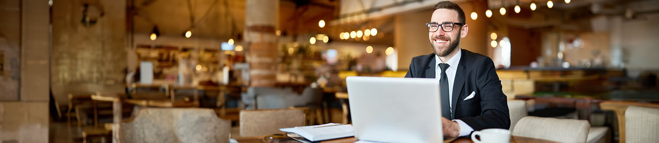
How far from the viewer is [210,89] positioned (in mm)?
9891

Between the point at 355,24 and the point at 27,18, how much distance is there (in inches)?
343

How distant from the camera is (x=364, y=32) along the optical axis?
10.5m

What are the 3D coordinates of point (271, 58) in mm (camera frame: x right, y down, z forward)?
(-971, -222, 6914)

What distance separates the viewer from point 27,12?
4023 millimetres

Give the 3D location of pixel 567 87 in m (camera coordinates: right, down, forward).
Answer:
(5.21, 0.36, 9.04)

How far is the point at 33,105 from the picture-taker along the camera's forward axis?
4137mm

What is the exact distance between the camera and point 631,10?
13781 millimetres

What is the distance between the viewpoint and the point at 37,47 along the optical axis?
13.5ft

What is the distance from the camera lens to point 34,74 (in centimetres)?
414

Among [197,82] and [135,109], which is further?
[197,82]

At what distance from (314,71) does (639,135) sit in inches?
524

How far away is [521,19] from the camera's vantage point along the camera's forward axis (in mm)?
15383

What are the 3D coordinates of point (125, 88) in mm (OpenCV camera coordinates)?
(-3736, 306, 7566)

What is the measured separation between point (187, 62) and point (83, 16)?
5.60 m

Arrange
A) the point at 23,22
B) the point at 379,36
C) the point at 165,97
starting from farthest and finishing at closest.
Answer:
the point at 379,36
the point at 165,97
the point at 23,22

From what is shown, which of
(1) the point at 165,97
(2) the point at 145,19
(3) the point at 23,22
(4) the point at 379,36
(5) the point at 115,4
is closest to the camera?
(3) the point at 23,22

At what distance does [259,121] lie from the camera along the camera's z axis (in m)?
2.62

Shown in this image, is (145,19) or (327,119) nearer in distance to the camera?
(327,119)

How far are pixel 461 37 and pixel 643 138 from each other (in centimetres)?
167

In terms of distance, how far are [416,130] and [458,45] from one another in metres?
0.68

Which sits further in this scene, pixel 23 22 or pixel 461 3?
pixel 461 3

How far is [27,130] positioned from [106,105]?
9.21ft
